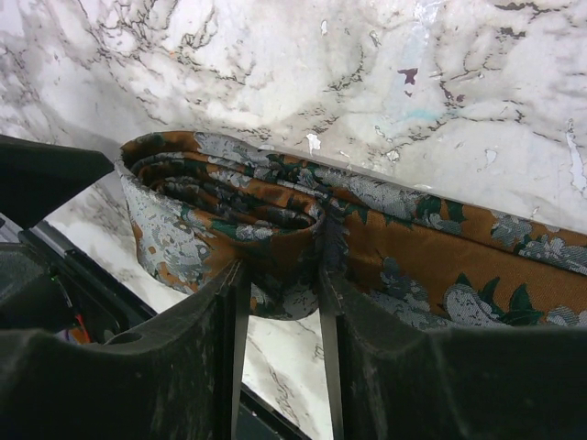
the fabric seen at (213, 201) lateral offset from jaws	3.3 centimeters to the left.
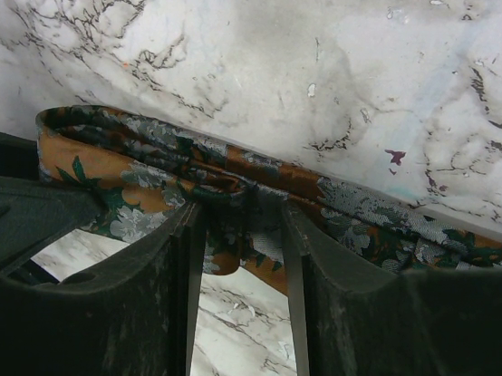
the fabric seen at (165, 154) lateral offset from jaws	3.5 centimeters to the left.
